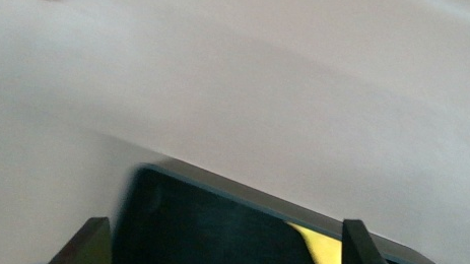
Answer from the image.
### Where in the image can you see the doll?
not visible

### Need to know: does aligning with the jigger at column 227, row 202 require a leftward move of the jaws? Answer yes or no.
not in frame

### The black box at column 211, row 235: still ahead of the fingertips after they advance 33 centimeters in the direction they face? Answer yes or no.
no

